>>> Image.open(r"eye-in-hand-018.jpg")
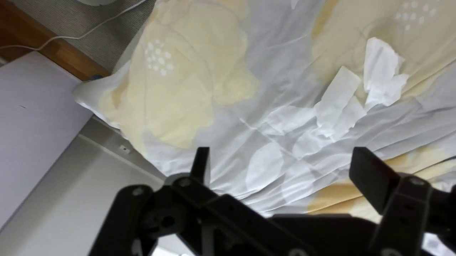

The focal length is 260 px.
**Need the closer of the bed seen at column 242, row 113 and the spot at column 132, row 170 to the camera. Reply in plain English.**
The bed seen at column 242, row 113, by the look of it.

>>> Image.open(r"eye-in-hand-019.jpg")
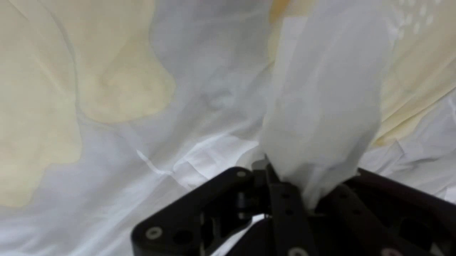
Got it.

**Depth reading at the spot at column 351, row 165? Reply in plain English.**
Looks like 112 mm.

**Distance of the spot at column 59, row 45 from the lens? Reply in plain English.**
268 mm or so.

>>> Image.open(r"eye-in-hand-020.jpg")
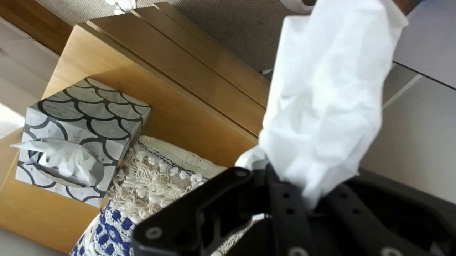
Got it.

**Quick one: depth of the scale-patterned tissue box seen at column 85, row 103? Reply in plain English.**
Around 344 mm.

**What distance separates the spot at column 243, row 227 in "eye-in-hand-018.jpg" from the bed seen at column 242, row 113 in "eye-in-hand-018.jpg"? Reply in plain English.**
Around 539 mm.

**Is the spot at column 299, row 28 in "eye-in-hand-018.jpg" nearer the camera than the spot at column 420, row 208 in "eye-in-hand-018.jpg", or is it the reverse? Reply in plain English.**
The spot at column 420, row 208 in "eye-in-hand-018.jpg", by the look of it.

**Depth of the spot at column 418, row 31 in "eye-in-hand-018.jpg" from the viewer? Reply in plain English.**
The depth is 569 mm.

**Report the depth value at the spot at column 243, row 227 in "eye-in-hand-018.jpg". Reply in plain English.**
About 81 mm from the camera.

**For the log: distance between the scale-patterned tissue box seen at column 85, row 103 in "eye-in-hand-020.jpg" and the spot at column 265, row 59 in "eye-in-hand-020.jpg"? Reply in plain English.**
Just about 939 mm.

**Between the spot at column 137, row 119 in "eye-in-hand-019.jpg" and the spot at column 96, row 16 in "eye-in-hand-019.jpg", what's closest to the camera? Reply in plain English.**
The spot at column 96, row 16 in "eye-in-hand-019.jpg" is in front.

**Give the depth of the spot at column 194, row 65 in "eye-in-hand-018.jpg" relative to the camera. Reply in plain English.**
About 542 mm.

